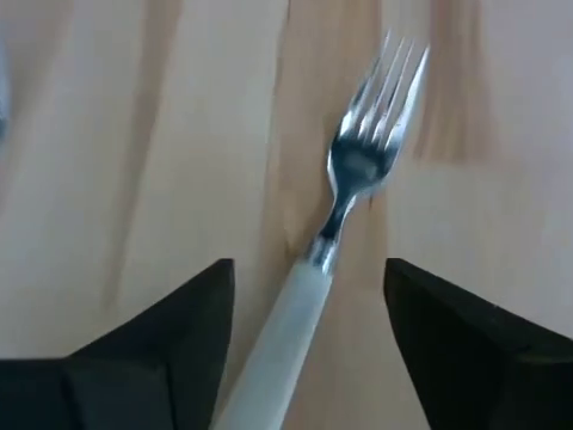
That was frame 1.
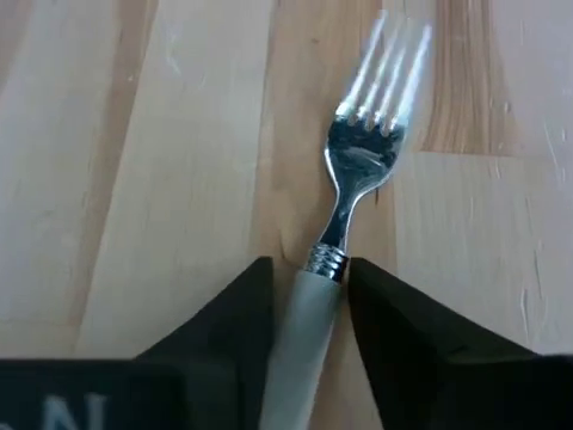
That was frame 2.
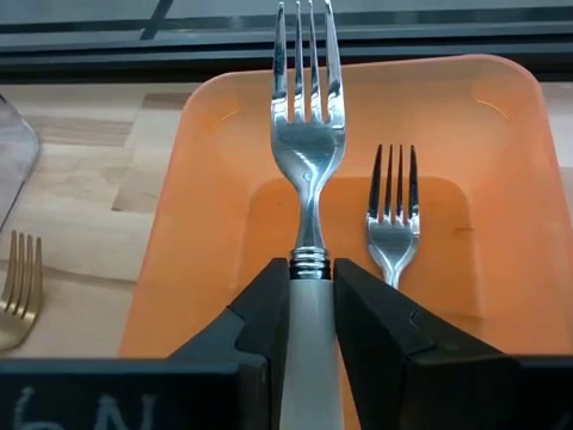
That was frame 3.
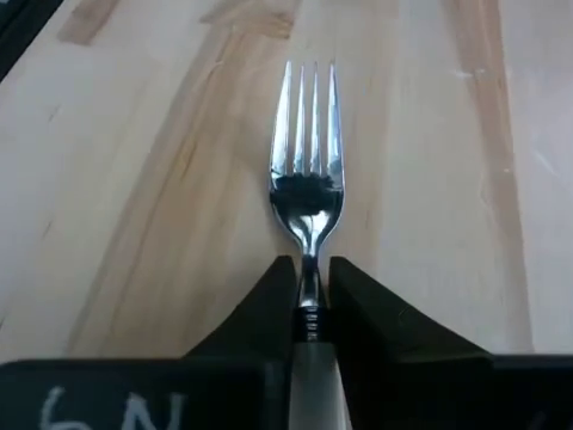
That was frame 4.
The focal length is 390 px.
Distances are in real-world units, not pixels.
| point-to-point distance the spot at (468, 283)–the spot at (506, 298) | 0.4 inches |
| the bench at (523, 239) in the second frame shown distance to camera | 3.8 inches |
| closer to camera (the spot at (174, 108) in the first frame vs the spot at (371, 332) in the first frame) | the spot at (371, 332) in the first frame |
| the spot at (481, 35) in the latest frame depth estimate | 4.9 inches |
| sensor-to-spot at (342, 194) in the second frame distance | 3.7 inches |
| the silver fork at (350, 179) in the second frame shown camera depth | 3.8 inches |
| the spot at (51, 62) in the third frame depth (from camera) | 10.7 inches |
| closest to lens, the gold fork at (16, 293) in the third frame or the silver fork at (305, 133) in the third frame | the silver fork |
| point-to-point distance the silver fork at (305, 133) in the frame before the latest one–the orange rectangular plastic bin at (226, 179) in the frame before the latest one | 3.1 inches |
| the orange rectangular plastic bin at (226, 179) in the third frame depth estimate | 7.2 inches |
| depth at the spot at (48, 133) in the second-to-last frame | 10.4 inches |
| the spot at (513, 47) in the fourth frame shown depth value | 4.8 inches |
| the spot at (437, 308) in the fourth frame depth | 3.3 inches |
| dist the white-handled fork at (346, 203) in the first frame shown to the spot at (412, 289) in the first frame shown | 1.8 inches |
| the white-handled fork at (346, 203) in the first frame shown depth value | 5.1 inches |
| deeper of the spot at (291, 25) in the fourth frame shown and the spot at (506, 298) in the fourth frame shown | the spot at (291, 25) in the fourth frame shown |
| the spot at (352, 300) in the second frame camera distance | 3.5 inches |
